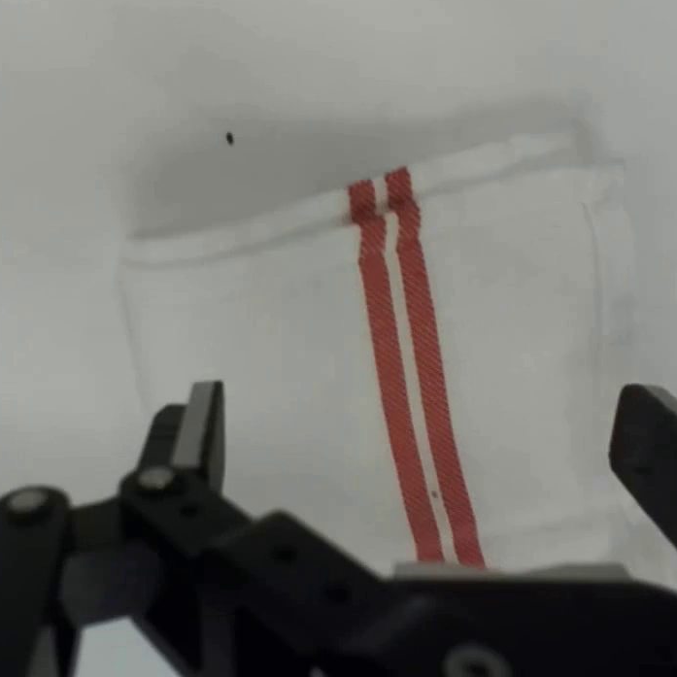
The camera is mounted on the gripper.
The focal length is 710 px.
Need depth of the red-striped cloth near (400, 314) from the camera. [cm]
25.5 cm
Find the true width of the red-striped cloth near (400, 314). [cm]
18.4 cm
